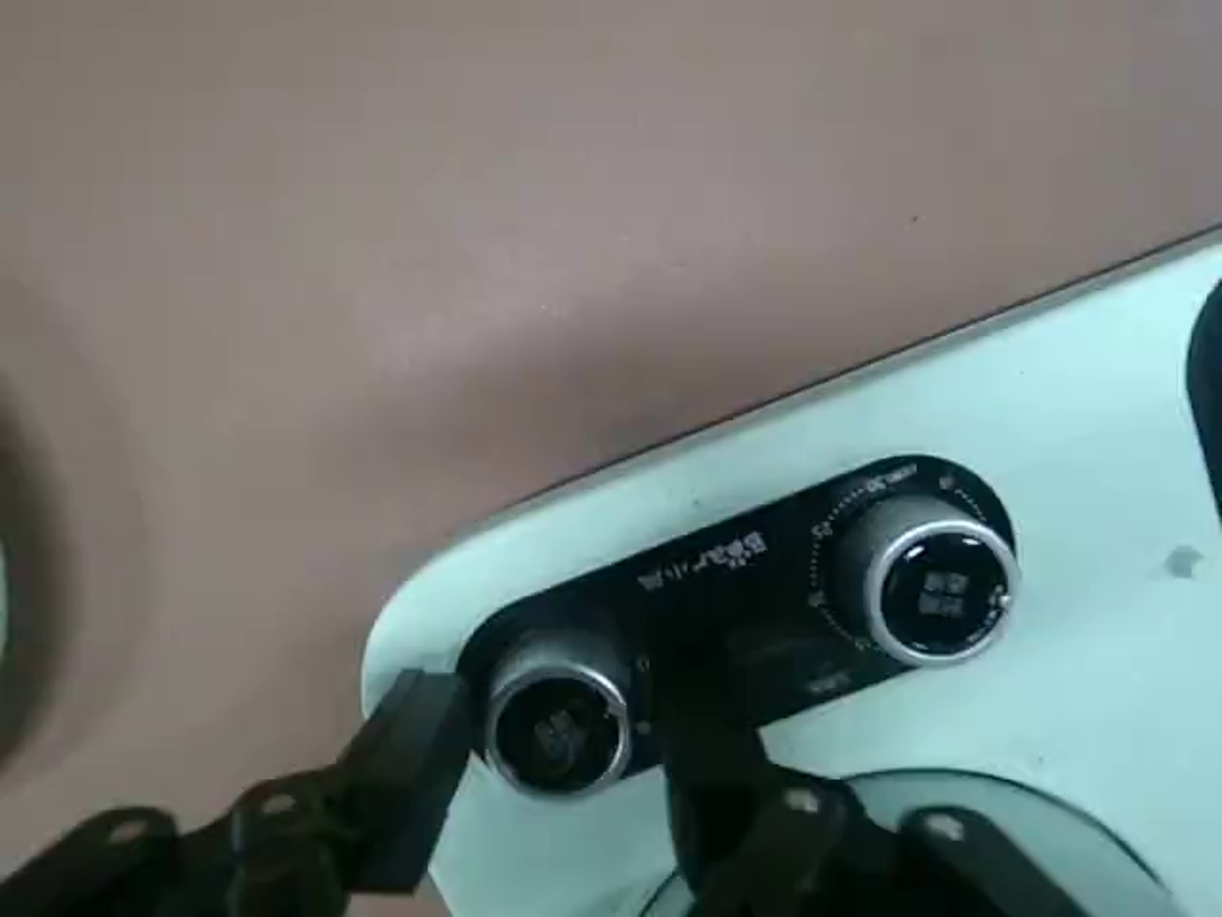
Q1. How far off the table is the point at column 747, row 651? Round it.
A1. Approx. 5 cm.

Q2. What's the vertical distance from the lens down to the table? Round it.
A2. Approx. 22 cm.

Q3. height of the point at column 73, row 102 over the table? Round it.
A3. Approx. 0 cm.

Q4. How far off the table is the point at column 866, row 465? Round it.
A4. Approx. 6 cm.

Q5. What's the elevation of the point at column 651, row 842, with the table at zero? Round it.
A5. Approx. 5 cm.

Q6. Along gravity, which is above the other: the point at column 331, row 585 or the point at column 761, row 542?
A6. The point at column 761, row 542.

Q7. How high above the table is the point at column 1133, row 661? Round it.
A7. Approx. 5 cm.

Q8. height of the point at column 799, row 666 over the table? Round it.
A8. Approx. 5 cm.

